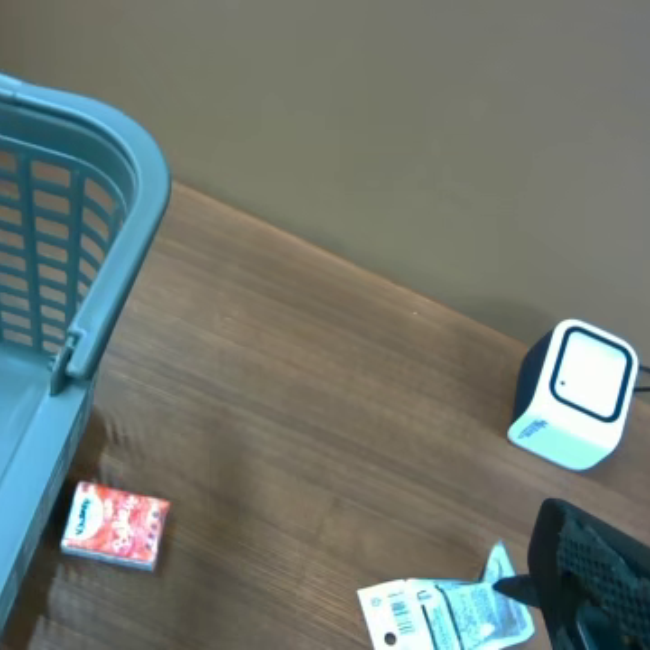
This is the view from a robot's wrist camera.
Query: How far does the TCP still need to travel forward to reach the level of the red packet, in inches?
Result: 10.4 in
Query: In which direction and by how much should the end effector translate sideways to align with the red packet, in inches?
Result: 3.7 in left
